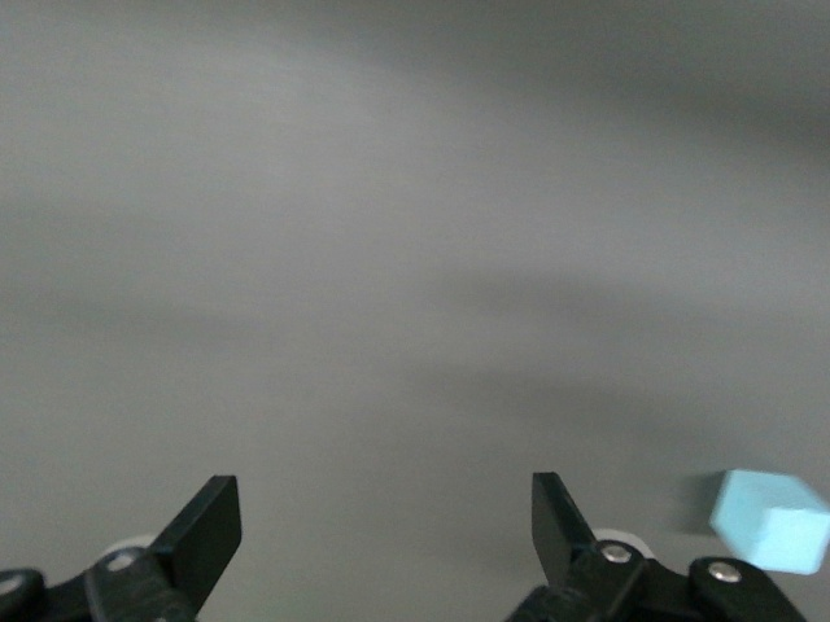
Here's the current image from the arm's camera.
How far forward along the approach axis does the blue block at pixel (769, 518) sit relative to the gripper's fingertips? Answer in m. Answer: around 0.249 metres
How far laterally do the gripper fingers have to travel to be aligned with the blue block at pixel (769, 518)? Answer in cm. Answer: right by 30.7 centimetres
